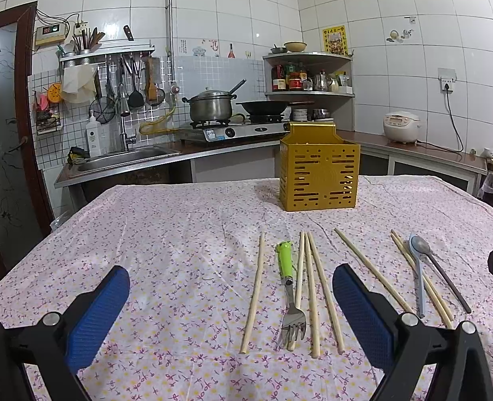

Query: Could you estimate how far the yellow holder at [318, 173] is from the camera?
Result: 45.9 cm
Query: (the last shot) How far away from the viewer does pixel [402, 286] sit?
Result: 25.4 cm
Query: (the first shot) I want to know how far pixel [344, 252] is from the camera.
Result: 33.6 cm
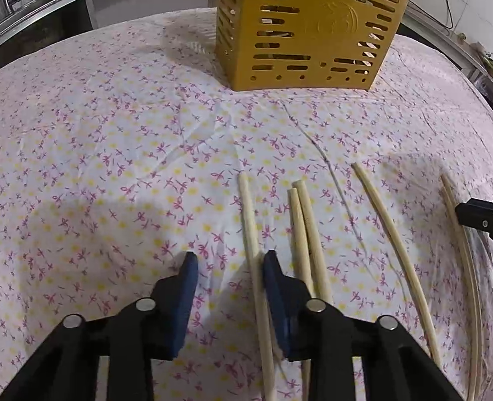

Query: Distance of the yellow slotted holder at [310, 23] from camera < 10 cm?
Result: no
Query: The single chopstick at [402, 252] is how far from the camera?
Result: 13.8 cm
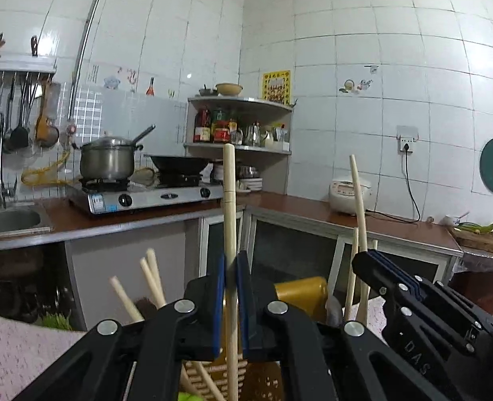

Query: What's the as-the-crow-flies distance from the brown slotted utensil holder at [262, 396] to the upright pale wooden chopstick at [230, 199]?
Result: 17.6 cm
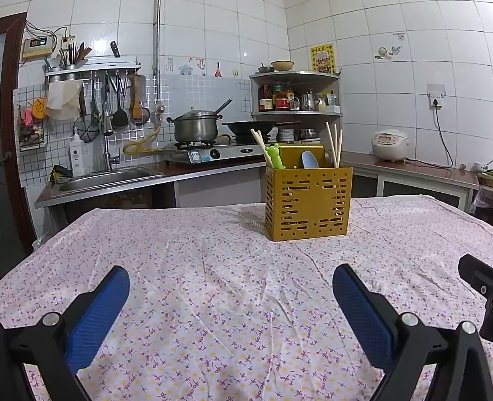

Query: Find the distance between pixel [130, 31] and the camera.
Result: 121.4 cm
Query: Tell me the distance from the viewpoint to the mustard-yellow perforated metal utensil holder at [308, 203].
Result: 43.3 cm
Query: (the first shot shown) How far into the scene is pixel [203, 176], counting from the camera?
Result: 120.9 cm
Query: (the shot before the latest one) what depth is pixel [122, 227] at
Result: 75.1 cm
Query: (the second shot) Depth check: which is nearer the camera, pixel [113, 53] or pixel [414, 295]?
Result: pixel [414, 295]
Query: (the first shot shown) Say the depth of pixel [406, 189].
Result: 56.6 cm
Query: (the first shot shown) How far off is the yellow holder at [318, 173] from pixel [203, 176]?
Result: 83.2 cm
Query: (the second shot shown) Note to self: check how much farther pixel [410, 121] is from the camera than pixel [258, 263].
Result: 8.3 cm
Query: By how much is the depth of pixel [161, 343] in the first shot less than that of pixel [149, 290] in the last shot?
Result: 9.7 cm
